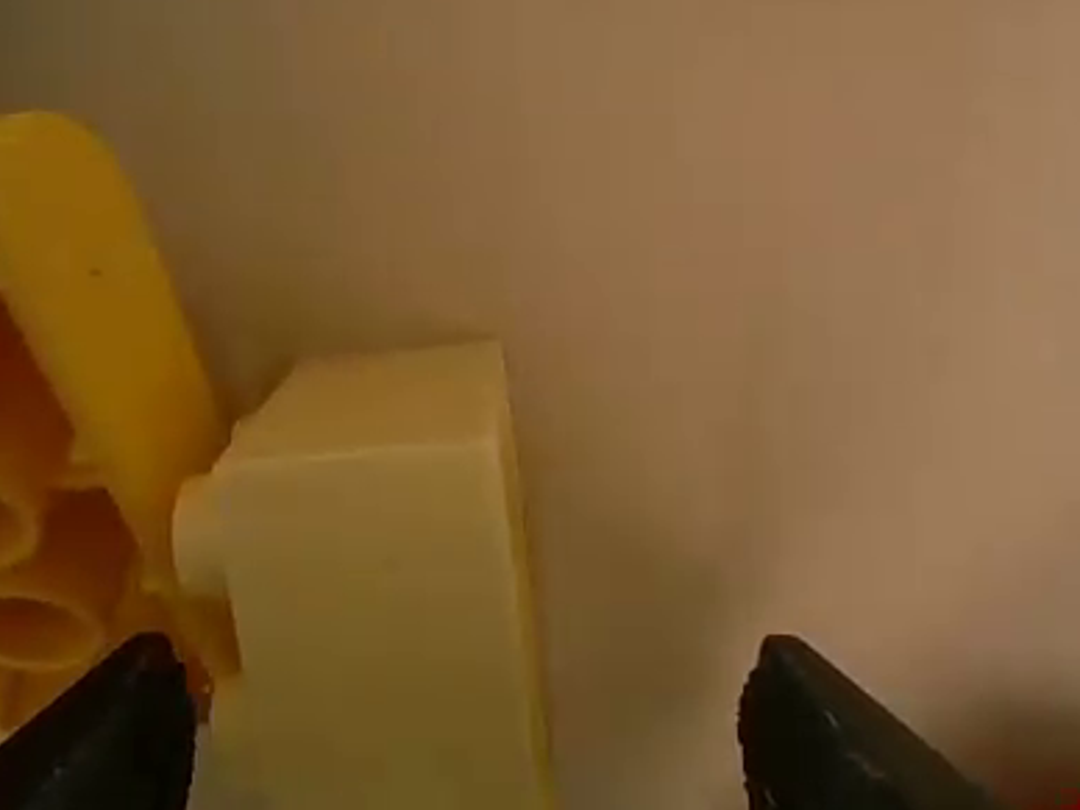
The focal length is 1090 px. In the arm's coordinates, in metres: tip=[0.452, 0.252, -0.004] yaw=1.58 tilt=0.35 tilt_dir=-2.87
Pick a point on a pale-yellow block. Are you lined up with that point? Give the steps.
Pale-yellow block: pixel (391, 683)
Where the gripper would land: (461, 697)
Offset right in the image ≈ -0.004 m
Offset up in the image ≈ 0.008 m
Image right, in the arm's axes = (cos(yaw), sin(yaw)) = (cos(1.58), sin(1.58)) = (-0.009, 1.000)
Image up, in the arm's axes = (-sin(yaw), cos(yaw)) = (-1.000, -0.009)
Move = offset right * image right + offset up * image up = -0.004 * (-0.009, 1.000) + 0.008 * (-1.000, -0.009) = (-0.008, -0.004) m
New position = tip + move = (0.452, 0.252) + (-0.008, -0.004) = (0.444, 0.248) m
Distance to move = sqrt((-0.008)^2 + (-0.004)^2) = 0.009 m
Lined up (within 0.02 m)? 0.009 < 0.02, so yes
